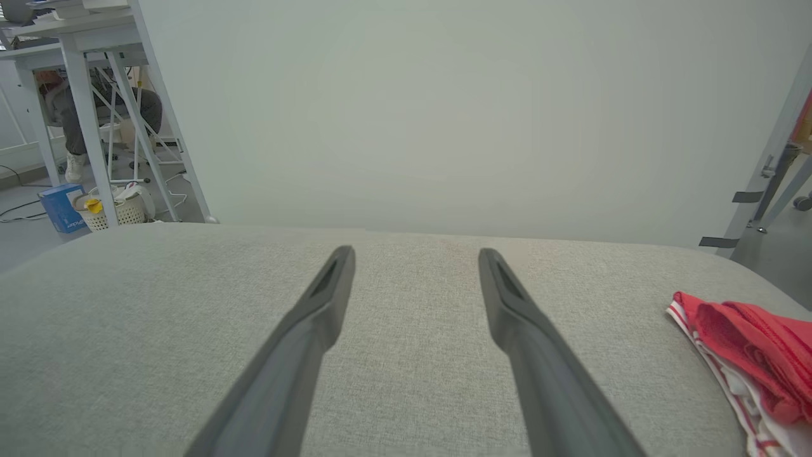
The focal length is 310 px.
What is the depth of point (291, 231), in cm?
46.2
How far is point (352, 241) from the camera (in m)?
0.429
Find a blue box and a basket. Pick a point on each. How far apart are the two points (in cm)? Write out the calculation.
Blue box: pixel (54, 197), depth: about 119.6 cm
Basket: pixel (130, 214), depth: about 121.6 cm
Gap across the image: about 32.9 cm
Depth gap = 121.6 - 119.6 = 2.0 cm
Straight-line distance = sqrt(gap across the image^2 + depth gap^2) = sqrt(32.9^2 + 2.0^2) = 33.0 cm
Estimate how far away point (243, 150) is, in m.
0.596
